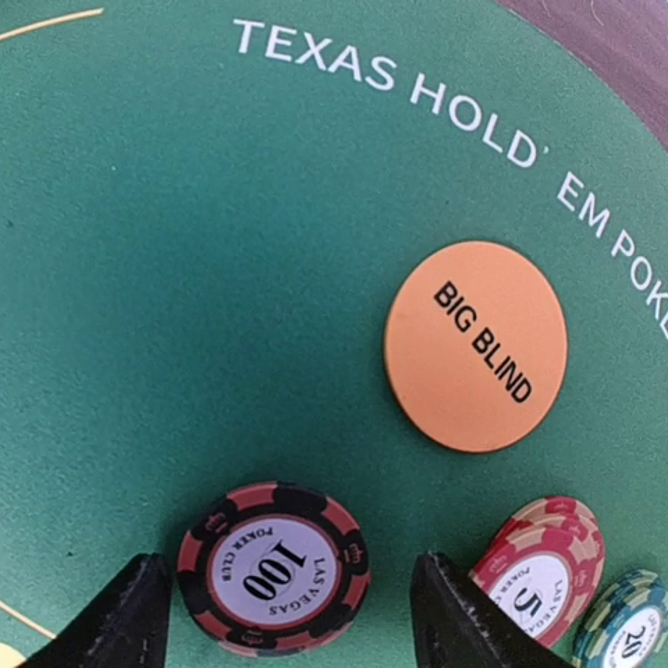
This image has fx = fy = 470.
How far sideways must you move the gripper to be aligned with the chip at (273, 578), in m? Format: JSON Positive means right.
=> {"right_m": -0.003}
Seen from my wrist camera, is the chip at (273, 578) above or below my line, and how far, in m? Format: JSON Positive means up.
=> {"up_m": 0.005}
